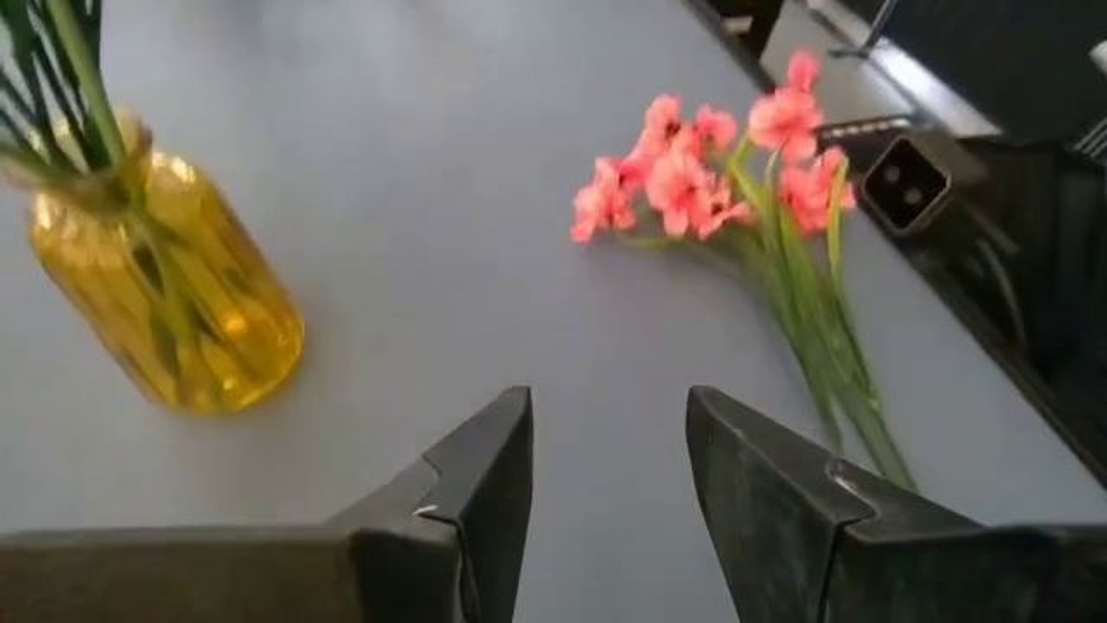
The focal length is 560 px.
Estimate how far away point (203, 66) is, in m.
0.358
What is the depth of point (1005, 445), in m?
0.261
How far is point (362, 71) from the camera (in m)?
0.372
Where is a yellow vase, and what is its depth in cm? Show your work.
Location: (156, 265)
Endpoints: (97, 333), (237, 224)
Span in the image = √((237 − 97)² + (333 − 224)²) = 177 px
Physical span ≈ 6.0 cm
Depth = focal length × physical span ÷ span in the image = 560 × 6.0 ÷ 177 = 19.0 cm
